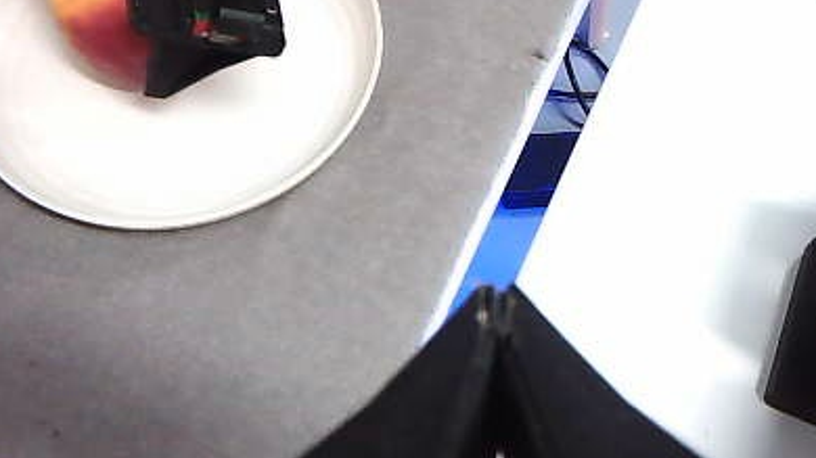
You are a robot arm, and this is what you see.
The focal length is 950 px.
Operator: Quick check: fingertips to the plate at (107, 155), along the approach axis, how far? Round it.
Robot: 0.31 metres.
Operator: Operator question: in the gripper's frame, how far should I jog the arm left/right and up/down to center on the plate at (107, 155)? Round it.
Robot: 0.19 metres to the left / 0.10 metres down.
